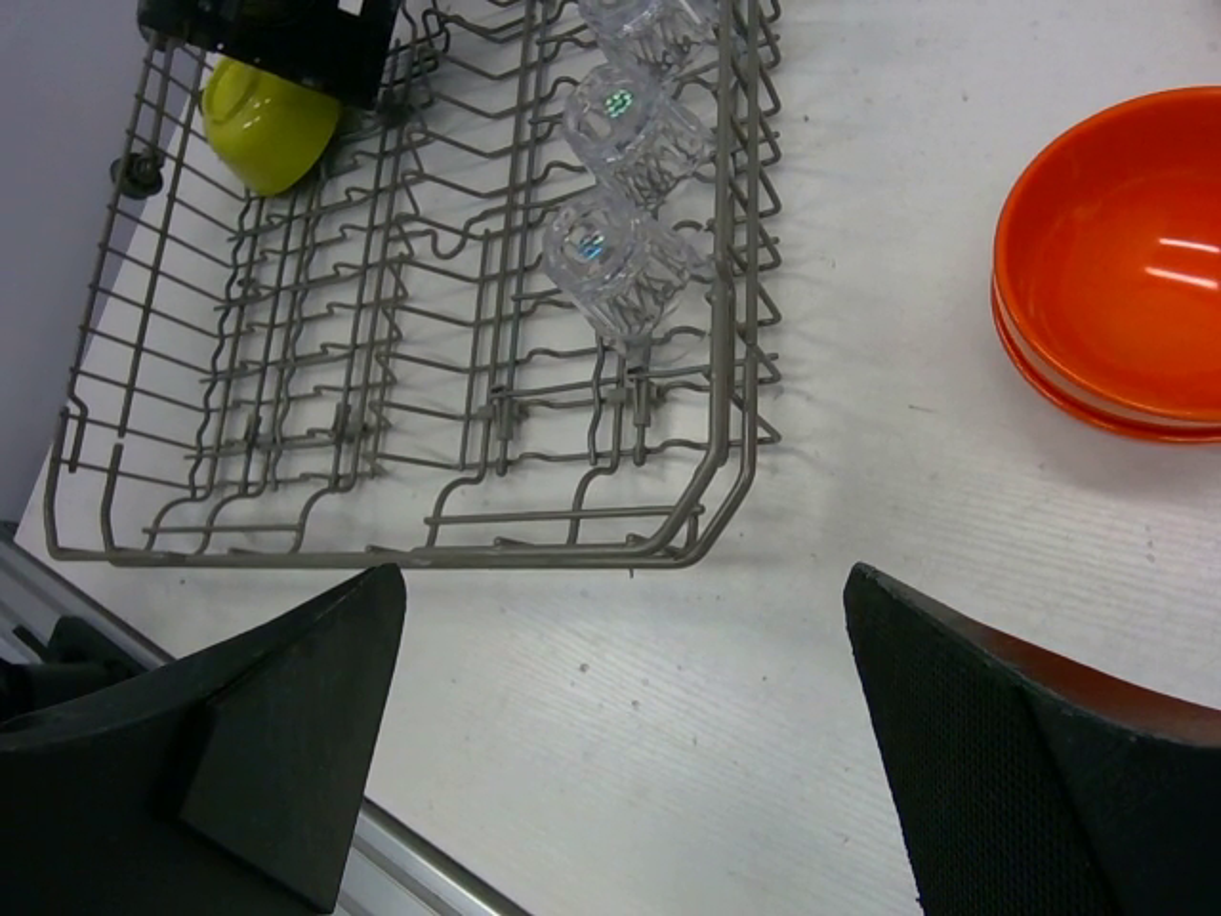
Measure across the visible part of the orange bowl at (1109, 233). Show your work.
True span ≈ 10.0 cm
Opposite edges: (1107, 111), (1107, 426)
Span in pixels = 426 − 111 = 315 px
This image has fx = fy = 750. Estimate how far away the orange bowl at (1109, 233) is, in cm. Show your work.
Depth = focal length × true span / span in pixels = 750 × 10.0 / 315 = 23.8 cm
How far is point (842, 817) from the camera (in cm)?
29.2
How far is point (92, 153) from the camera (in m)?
0.656
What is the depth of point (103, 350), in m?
0.645
